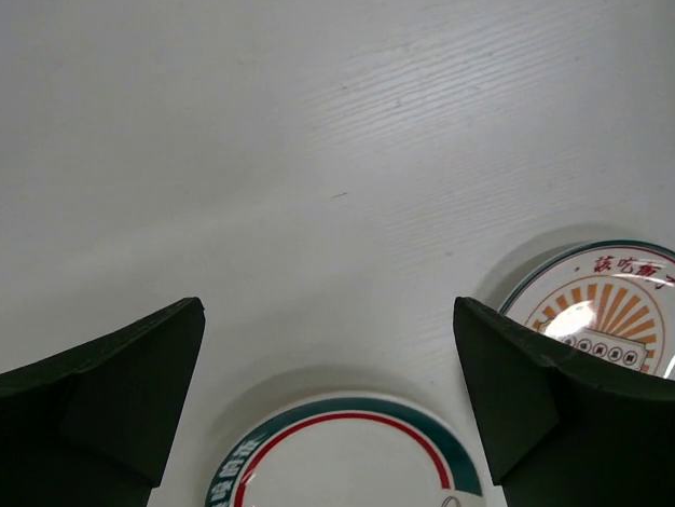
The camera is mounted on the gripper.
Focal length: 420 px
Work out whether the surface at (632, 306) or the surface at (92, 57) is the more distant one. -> The surface at (632, 306).
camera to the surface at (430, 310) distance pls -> 28.5 centimetres.
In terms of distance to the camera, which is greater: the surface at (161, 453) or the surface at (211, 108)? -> The surface at (211, 108).
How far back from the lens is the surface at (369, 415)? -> 29.0 centimetres.
